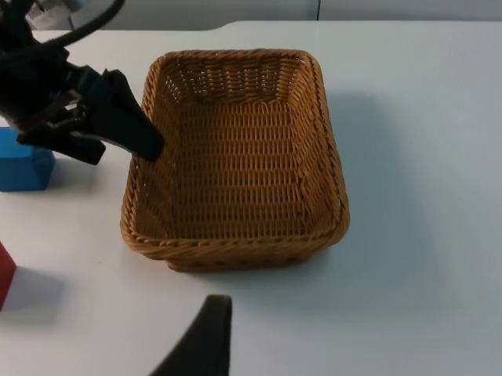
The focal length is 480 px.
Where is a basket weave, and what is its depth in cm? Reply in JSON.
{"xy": [243, 191], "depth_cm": 51.2}
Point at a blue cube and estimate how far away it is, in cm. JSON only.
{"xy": [27, 164], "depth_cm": 49.3}
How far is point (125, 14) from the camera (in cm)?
78.2
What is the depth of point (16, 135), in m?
0.506
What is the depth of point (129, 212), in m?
0.415
